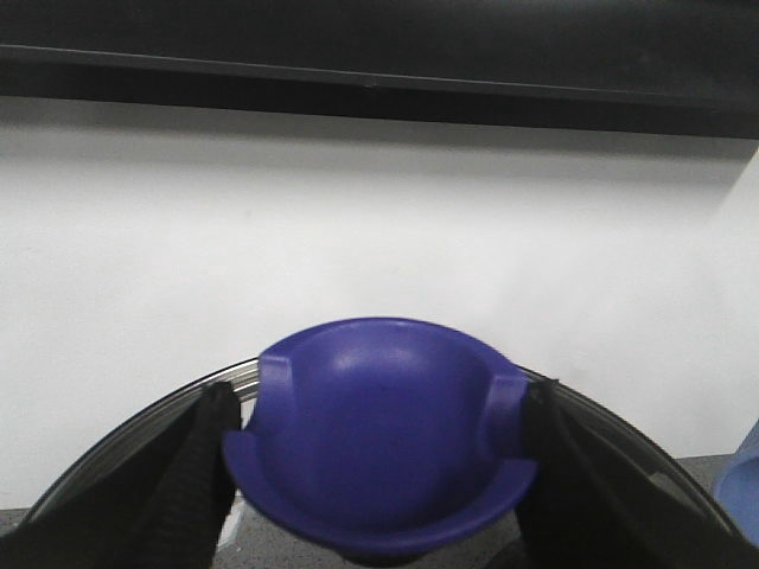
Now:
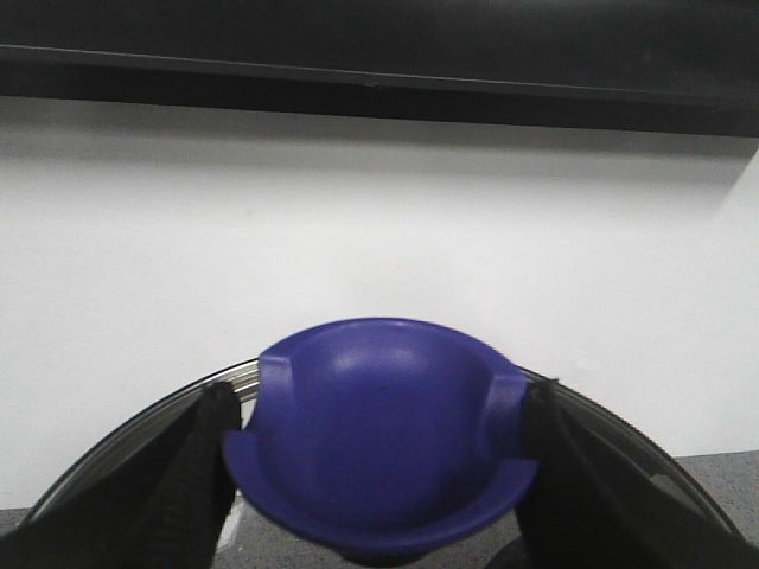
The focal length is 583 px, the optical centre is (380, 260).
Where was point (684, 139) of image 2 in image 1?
[683, 140]
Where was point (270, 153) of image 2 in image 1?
[270, 153]
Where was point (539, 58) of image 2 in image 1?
[537, 59]
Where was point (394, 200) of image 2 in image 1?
[393, 201]
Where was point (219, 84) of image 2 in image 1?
[219, 84]
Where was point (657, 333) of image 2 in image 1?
[656, 334]
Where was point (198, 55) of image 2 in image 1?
[198, 55]
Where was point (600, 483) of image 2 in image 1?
on the gripper
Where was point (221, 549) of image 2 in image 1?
[220, 549]
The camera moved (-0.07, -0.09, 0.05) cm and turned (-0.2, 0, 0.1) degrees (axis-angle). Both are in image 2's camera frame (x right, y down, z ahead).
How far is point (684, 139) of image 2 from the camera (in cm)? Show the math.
Same point in image 1: (683, 140)
Lens distortion: small
Corrected for the turn = (683, 140) rotated by (0.2, 0, -0.1) degrees = (683, 137)
Shift in y = 137 - 139 = -2 px, too small to triangulate
Depth by eye: about 42.1 cm
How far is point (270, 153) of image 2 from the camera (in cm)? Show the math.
Same point in image 1: (270, 153)
Lens distortion: small
Corrected for the turn = (270, 153) rotated by (0.2, 0, -0.1) degrees = (270, 151)
Shift in y = 151 - 153 = -2 px, too small to triangulate
Depth by eye: about 36.1 cm
